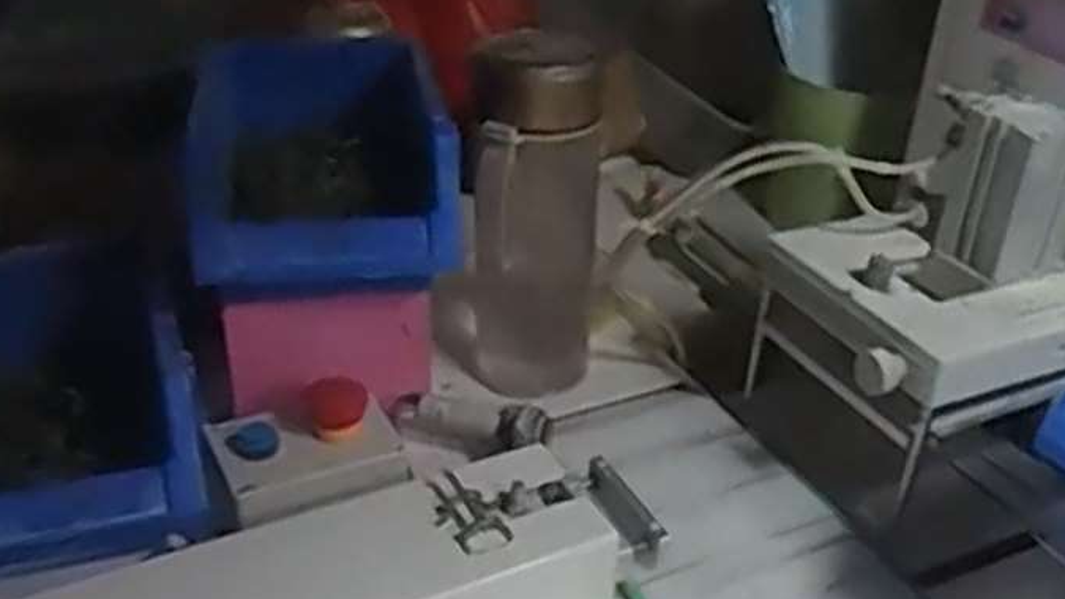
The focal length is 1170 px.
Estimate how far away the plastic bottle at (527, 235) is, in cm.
66.8
